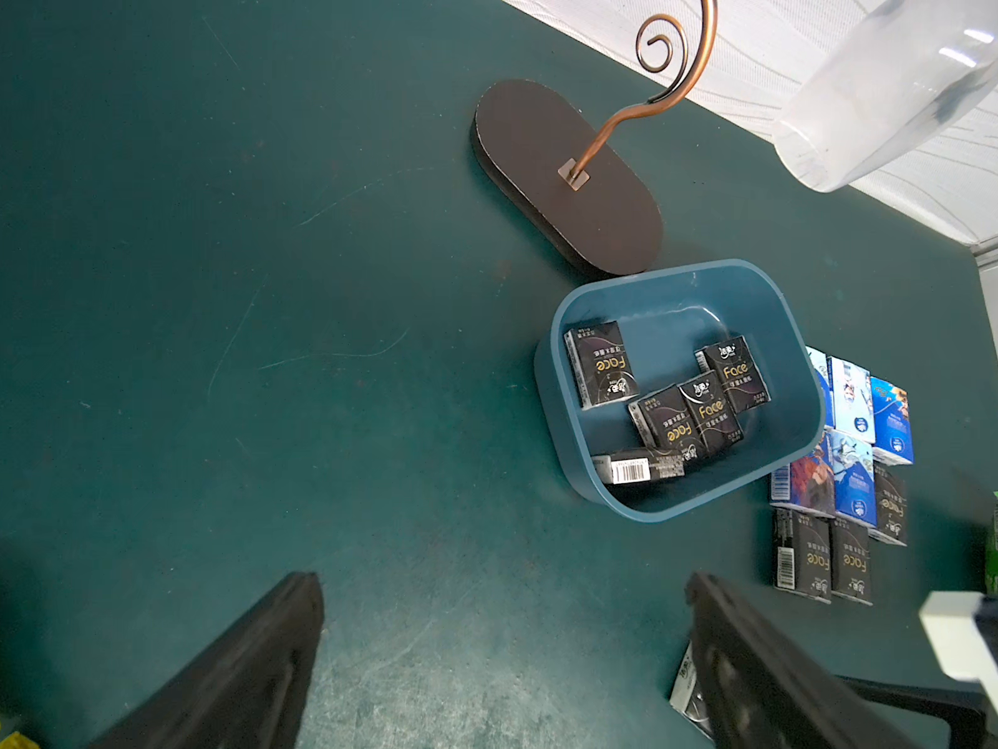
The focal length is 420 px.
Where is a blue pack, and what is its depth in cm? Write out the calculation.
Location: (892, 412)
Opposite edges: (891, 384), (894, 464)
Apparent size = √((894 - 891)² + (464 - 384)²) = 80 px
Physical size ≈ 7.7 cm
Depth = focal length × physical size / apparent size = 420 × 7.7 / 80 = 40.4 cm
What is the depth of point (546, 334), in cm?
32.3
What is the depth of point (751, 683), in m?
0.078
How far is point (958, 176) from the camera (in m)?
0.542
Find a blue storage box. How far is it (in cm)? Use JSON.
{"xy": [683, 308], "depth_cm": 40.2}
